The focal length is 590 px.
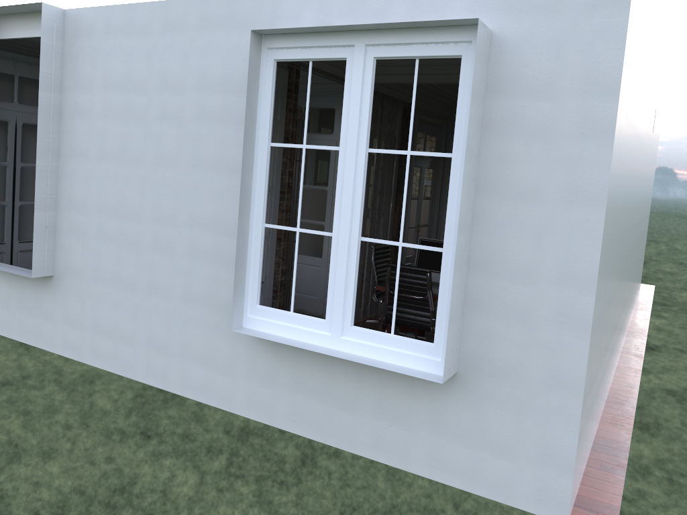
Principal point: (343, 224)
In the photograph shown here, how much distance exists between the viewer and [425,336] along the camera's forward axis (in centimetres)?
688

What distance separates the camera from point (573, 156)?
317cm

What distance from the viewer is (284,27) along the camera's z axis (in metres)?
4.02

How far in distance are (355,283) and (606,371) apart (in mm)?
2500

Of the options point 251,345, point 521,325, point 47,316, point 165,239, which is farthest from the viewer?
point 47,316

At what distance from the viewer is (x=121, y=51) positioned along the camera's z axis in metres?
4.78

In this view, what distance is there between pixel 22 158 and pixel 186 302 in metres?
3.81

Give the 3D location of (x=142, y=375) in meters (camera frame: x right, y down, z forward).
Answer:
(-1.62, 1.22, 4.80)

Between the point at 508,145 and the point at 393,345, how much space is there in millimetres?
1349

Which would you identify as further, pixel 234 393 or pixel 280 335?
pixel 234 393

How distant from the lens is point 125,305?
4.86 meters

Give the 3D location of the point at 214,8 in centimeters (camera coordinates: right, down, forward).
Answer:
(-94, -157, 431)

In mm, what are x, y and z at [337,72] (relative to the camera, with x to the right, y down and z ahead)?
(-64, -1530, 5967)

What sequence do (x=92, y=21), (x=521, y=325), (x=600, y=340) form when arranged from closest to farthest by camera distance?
(x=521, y=325), (x=600, y=340), (x=92, y=21)

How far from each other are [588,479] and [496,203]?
190 cm

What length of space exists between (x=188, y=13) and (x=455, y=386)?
10.6ft

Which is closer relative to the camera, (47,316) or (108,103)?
(108,103)

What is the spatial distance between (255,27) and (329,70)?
5.93 ft

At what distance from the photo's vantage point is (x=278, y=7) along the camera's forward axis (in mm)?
4043

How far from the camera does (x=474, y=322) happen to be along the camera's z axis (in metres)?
3.46

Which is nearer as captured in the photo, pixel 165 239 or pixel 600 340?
pixel 600 340

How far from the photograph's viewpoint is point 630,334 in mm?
7795

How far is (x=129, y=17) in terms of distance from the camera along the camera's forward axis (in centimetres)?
472
